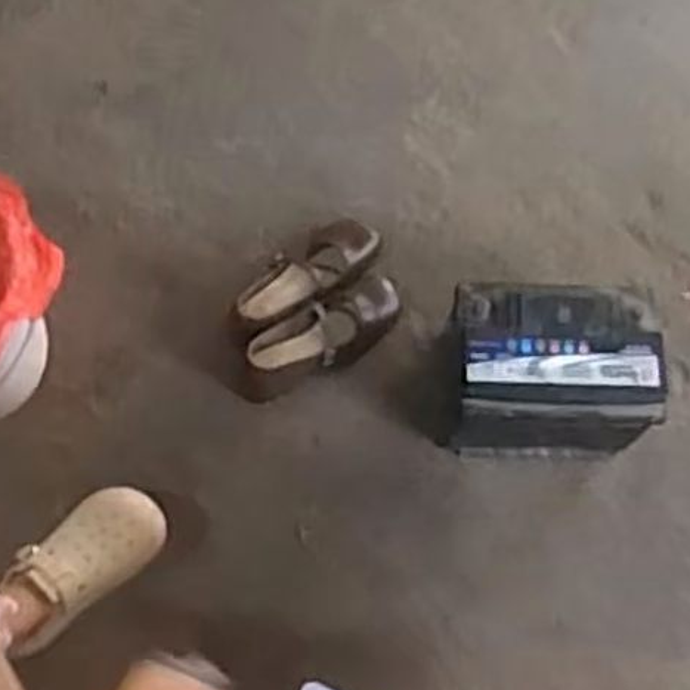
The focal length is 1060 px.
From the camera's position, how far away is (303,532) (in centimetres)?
131.0

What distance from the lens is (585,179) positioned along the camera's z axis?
1.478 metres

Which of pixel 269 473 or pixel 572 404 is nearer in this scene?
pixel 572 404

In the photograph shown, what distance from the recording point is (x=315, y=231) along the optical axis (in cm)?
143.6

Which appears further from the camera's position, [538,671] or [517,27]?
[517,27]

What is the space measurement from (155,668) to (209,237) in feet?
3.187

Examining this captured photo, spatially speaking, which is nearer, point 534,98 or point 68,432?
point 68,432

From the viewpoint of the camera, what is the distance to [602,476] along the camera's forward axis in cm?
132.2

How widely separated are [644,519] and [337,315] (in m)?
0.453

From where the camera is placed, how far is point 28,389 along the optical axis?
136.9 cm

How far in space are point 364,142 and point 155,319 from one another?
0.388 meters

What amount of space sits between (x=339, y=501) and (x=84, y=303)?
441 millimetres

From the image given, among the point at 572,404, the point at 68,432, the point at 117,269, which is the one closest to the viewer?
the point at 572,404

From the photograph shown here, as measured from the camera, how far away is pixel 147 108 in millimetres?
1528

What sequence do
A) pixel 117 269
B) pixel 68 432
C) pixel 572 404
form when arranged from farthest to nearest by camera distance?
pixel 117 269 > pixel 68 432 > pixel 572 404

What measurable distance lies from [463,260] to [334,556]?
1.454 feet

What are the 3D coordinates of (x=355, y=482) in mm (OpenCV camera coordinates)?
(12, 174, 1331)

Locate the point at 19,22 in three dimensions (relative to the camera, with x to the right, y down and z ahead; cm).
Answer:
(-49.7, -49.1, 160.1)

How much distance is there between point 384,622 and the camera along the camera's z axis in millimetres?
1268

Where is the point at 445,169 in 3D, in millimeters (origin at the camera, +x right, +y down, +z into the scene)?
(138, -244, 1505)

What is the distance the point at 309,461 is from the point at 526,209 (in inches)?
18.20

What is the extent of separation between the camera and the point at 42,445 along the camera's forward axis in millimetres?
1298

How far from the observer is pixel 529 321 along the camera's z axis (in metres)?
1.214
